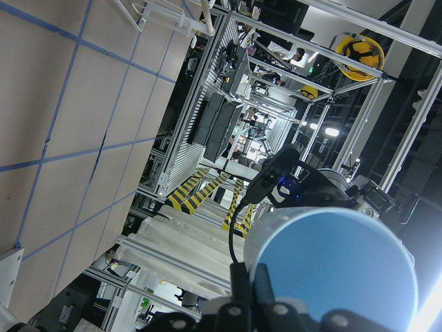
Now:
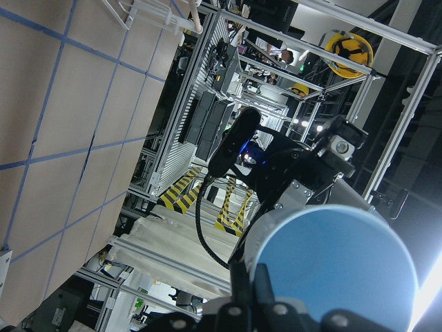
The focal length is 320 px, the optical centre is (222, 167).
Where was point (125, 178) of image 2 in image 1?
[134, 178]
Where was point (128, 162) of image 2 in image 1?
[138, 162]
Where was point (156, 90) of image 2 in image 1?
[166, 91]
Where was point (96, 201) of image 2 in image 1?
[105, 201]
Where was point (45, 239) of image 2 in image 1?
[56, 238]
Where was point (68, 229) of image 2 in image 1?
[77, 228]
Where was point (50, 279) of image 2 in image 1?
[59, 277]
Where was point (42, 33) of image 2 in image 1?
[57, 35]
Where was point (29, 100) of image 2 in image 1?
[43, 101]
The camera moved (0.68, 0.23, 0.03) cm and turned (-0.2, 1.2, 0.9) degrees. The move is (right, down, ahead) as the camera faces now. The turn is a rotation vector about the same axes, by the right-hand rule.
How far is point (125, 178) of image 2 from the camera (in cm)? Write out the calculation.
In image 1: (134, 178)
Lens distortion: small
Without the rotation = (134, 178) rotated by (0.2, -1.2, -0.9) degrees = (127, 178)
Parallax in x = 127 - 125 = 2 px, too small to triangulate
Estimated depth ≈ 127.6 cm
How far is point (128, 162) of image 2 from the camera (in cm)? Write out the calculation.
In image 1: (138, 162)
Lens distortion: small
Without the rotation = (138, 162) rotated by (0.2, -1.2, -0.9) degrees = (131, 162)
Parallax in x = 131 - 128 = 3 px, too small to triangulate
Estimated depth ≈ 124.1 cm
